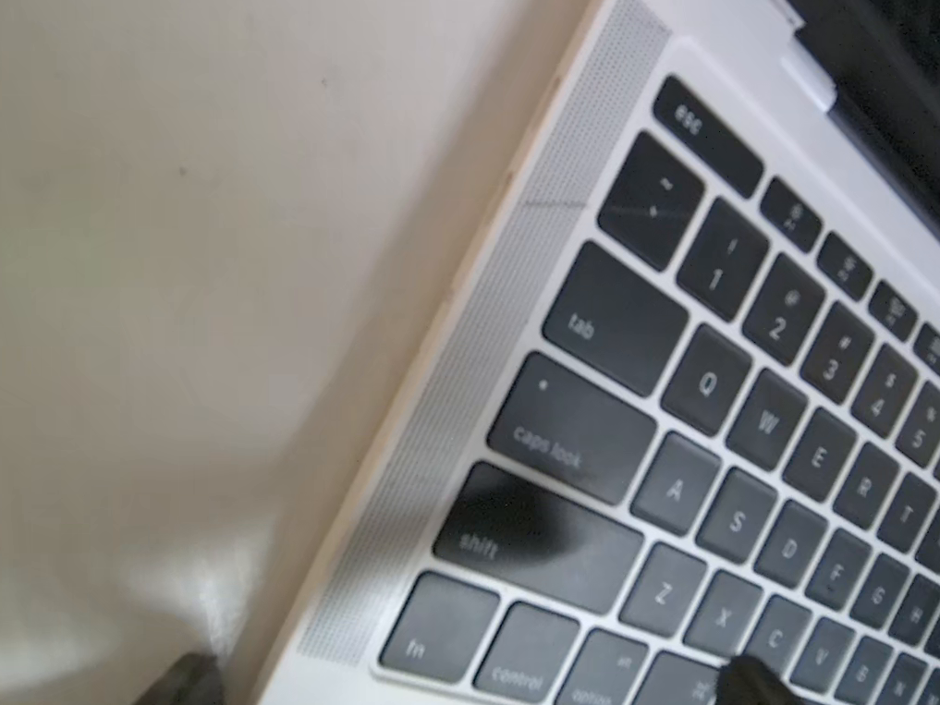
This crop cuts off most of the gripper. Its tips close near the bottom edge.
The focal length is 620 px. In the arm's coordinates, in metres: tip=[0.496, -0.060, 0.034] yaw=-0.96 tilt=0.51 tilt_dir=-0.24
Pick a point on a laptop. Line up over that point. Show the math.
Laptop: at (823, 395)
Spot straight below the gripper: (450, 647)
Offset right in the image ≈ 0.082 m
Offset up in the image ≈ 0.033 m
Image right, in the arm's axes = (cos(yaw), sin(yaw)) = (cos(-0.96), sin(-0.96)) = (0.574, -0.819)
Image up, in the arm's axes = (-sin(yaw), cos(yaw)) = (0.819, 0.574)
Move = offset right * image right + offset up * image up = 0.082 * (0.574, -0.819) + 0.033 * (0.819, 0.574) = (0.074, -0.048) m
Target = tip + move = (0.496, -0.060) + (0.074, -0.048) = (0.570, -0.108) m
Length of the move = sqrt(0.074^2 + (-0.048)^2) = 0.088 m
Lined up before moving (within 0.02 m)? 0.088 >= 0.02, so no
